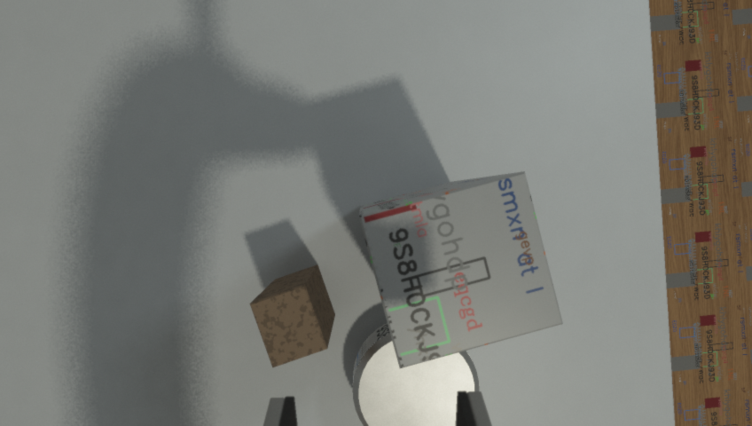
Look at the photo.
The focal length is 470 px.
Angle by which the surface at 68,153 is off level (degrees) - 0°
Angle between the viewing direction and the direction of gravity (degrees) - 3°
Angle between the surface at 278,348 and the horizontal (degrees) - 0°
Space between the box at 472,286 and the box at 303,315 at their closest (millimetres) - 39 millimeters
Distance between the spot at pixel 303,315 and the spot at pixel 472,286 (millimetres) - 115 millimeters
